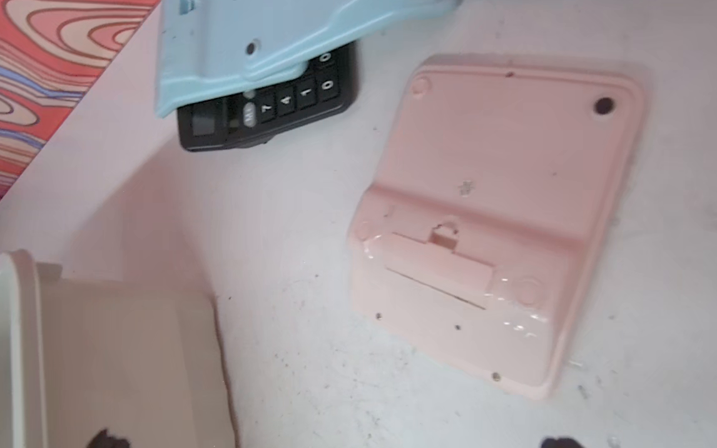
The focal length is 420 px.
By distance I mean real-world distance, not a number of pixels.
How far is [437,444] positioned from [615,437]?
0.283 ft

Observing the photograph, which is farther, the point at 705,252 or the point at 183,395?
the point at 183,395

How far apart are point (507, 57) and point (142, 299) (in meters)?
0.279

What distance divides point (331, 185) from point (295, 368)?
0.124 meters

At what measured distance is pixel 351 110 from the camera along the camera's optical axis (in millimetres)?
290

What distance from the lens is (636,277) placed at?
19.0cm

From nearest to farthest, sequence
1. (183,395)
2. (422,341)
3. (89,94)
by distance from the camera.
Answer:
(422,341), (183,395), (89,94)

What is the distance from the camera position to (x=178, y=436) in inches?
10.81

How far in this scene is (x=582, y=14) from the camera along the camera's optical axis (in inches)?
8.41

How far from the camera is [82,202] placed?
0.519 m

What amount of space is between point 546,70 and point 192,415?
297 mm

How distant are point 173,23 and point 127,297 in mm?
189

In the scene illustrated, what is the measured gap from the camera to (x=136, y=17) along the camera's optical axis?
50.7 centimetres

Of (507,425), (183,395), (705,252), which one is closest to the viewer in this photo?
(705,252)

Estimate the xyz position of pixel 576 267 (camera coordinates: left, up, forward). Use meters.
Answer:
(-0.091, -0.017, 0.181)

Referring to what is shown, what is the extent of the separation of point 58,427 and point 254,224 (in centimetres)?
17.1

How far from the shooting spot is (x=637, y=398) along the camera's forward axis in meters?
0.186

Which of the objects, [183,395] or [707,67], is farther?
[183,395]

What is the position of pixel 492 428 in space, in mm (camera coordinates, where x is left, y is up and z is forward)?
(-68, -98, 218)

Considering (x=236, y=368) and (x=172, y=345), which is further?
(x=236, y=368)

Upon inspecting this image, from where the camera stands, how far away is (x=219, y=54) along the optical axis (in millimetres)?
294

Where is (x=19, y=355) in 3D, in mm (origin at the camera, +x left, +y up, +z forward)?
(180, -65, 216)

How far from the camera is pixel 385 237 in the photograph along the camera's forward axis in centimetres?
22.5
